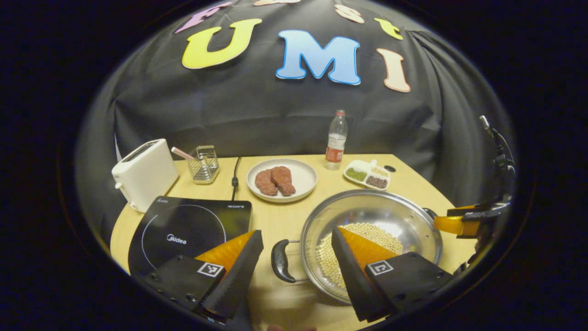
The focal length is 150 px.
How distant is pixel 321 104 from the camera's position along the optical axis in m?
0.550

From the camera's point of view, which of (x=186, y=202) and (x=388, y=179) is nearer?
(x=186, y=202)

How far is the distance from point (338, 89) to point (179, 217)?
723 mm

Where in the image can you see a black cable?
(234, 178)

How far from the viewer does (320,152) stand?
673mm

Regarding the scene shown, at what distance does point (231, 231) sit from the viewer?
0.234 metres

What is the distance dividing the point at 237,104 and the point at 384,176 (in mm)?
640

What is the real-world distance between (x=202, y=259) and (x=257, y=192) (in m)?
0.303

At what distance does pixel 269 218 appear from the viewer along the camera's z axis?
13.23 inches

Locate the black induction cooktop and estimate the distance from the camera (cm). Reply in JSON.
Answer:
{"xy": [184, 230], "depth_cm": 21.0}

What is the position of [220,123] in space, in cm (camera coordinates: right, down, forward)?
(-30.5, -20.5, 53.0)

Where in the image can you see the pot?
[372, 238]

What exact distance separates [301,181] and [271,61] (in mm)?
525

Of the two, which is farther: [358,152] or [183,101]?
[358,152]

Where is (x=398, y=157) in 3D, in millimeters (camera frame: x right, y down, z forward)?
(630, -68, 719)

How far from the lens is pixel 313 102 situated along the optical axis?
543mm

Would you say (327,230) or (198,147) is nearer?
(327,230)

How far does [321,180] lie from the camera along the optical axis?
1.583ft

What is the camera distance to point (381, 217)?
0.283 meters

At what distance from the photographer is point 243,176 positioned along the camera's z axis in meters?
0.490
